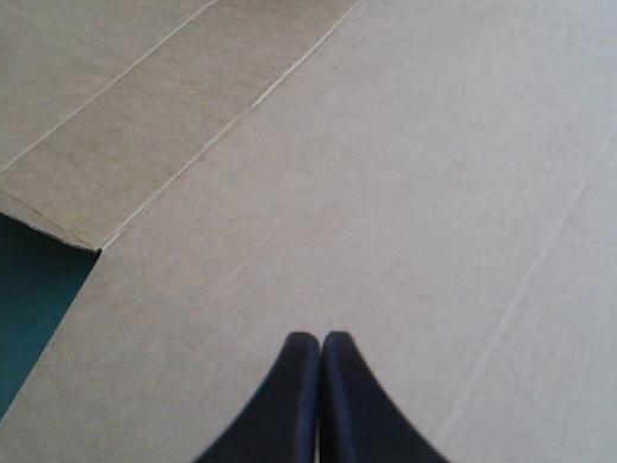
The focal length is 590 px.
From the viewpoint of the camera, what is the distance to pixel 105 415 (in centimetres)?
26.2

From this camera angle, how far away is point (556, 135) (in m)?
0.331

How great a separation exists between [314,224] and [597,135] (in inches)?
6.56

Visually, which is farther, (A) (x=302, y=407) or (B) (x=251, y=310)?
(B) (x=251, y=310)

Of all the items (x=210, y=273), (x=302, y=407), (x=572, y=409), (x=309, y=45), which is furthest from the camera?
(x=309, y=45)

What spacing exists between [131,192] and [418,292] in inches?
6.59

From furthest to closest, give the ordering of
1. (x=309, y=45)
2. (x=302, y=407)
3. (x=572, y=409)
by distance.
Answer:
1. (x=309, y=45)
2. (x=572, y=409)
3. (x=302, y=407)

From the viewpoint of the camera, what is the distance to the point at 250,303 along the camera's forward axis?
28.7 cm

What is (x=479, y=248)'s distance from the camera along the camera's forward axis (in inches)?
11.58

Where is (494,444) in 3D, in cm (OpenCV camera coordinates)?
(7.6, 8.6, 24.2)

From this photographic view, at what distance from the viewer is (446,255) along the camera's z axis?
0.961 feet

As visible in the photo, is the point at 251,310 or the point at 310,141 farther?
the point at 310,141

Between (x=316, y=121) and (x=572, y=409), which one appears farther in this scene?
(x=316, y=121)

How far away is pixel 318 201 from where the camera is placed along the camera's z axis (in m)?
0.318

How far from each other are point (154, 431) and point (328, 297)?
0.319 feet

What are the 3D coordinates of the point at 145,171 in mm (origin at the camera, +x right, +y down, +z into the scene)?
(-94, -35, 340)

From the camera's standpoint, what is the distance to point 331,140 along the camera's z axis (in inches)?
13.48

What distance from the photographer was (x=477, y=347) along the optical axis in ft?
0.871

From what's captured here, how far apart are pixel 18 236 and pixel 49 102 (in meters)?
0.104

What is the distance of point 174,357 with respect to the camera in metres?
0.275

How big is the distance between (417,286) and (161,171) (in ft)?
0.523

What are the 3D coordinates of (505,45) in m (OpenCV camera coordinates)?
(0.126, -0.119, 0.376)

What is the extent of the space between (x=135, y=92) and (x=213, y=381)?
204 mm
